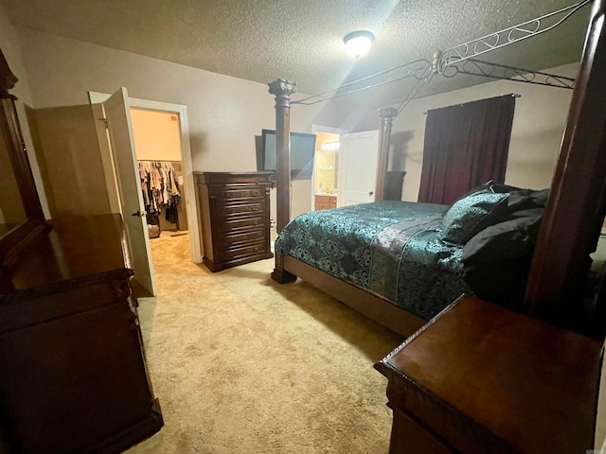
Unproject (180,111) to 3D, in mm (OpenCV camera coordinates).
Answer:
(-1430, -1353, 2859)

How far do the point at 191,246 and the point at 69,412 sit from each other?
2395mm

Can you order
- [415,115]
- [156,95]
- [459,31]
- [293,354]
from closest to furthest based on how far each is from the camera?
1. [293,354]
2. [459,31]
3. [156,95]
4. [415,115]

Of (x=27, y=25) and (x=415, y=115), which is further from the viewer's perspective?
(x=415, y=115)

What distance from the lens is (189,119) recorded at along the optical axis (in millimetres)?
2967

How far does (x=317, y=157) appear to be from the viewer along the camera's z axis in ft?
21.0

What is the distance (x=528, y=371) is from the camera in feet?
2.38

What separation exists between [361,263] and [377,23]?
1.96 metres

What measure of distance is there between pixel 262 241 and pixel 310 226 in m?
1.16

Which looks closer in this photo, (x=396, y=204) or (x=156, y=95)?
(x=156, y=95)

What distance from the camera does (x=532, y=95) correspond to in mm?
3088

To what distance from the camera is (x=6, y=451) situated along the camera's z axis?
900mm

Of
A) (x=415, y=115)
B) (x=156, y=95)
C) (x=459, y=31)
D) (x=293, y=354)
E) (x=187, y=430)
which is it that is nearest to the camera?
(x=187, y=430)

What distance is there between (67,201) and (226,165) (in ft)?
5.57

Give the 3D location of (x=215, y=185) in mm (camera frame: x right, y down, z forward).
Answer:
(-999, -470, 2797)

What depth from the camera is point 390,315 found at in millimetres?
1744

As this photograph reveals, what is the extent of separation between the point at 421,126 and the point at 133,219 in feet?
14.5

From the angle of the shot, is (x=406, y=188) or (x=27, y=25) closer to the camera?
(x=27, y=25)

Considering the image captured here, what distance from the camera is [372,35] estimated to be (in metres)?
2.17

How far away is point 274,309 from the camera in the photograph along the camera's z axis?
2234 millimetres

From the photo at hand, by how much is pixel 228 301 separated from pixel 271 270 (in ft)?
2.68

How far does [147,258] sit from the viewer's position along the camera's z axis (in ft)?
7.71

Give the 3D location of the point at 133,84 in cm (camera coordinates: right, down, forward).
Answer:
(-179, -150, 258)
